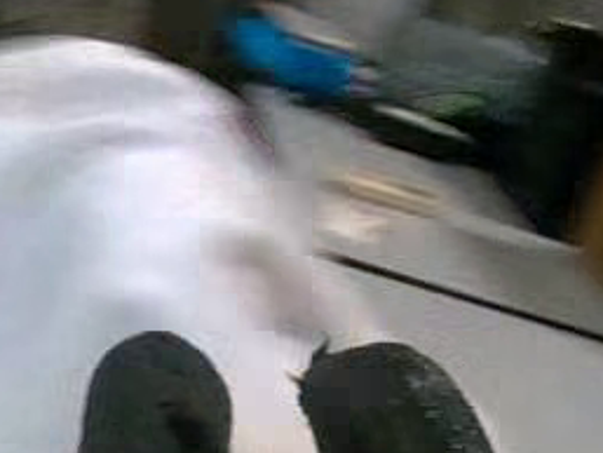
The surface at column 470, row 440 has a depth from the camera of 3.0 in.
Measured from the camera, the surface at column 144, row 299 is 5.4 in away.
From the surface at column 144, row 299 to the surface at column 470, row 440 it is 2.8 in.
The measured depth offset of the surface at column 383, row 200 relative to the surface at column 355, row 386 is 38.8 in.
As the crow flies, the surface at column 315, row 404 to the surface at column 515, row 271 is 36.0 in.
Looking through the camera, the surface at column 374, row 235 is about 36.0 in away.
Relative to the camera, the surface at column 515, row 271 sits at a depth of 38.3 in.
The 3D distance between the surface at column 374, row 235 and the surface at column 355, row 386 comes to 32.9 in.
